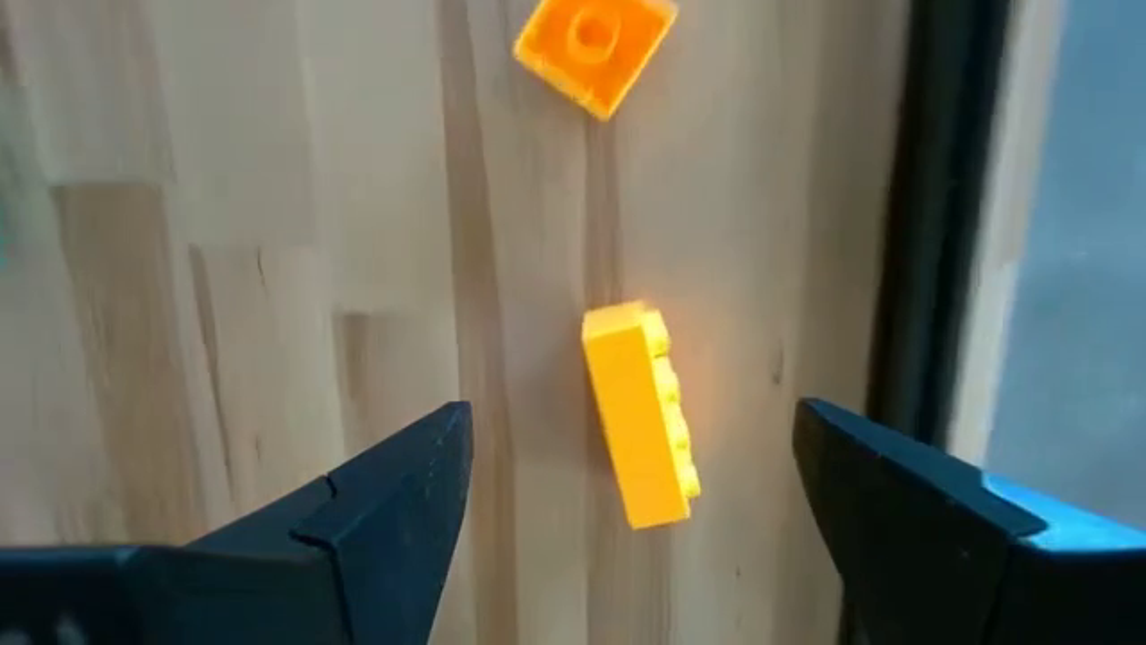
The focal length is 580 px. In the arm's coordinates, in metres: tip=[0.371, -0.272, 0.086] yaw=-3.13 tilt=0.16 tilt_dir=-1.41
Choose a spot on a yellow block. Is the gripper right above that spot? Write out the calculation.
Yellow block: at (640, 416)
Spot straight below the gripper: (625, 351)
Gap right in the image ≈ 0.005 m
Gap up in the image ≈ -0.020 m
Image right, in the arm's axes = (cos(yaw), sin(yaw)) = (cos(-3.13), sin(-3.13)) = (-1.000, -0.012)
Image up, in the arm's axes = (-sin(yaw), cos(yaw)) = (0.012, -1.000)
Move = gap right × image right + gap up × image up = 0.005 × (-1.000, -0.012) + (-0.020) × (0.012, -1.000) = (-0.005, 0.020) m
Goal = tip + move = (0.371, -0.272) + (-0.005, 0.020) = (0.366, -0.252) m
Length of the move = √((-0.005)² + 0.020²) = 0.021 m
Lined up (within 0.02 m)? 0.021 ≥ 0.02, so no
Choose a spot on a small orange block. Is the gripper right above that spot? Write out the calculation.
Small orange block: at (595, 43)
Spot straight below the gripper: (625, 351)
Gap right in the image ≈ -0.009 m
Gap up in the image ≈ 0.082 m
Image right, in the arm's axes = (cos(yaw), sin(yaw)) = (cos(-3.13), sin(-3.13)) = (-1.000, -0.012)
Image up, in the arm's axes = (-sin(yaw), cos(yaw)) = (0.012, -1.000)
Move = gap right × image right + gap up × image up = -0.009 × (-1.000, -0.012) + 0.082 × (0.012, -1.000) = (0.010, -0.082) m
Goal = tip + move = (0.371, -0.272) + (0.010, -0.082) = (0.381, -0.354) m
Length of the move = √(0.010² + (-0.082)²) = 0.083 m
Lined up (within 0.02 m)? 0.083 ≥ 0.02, so no
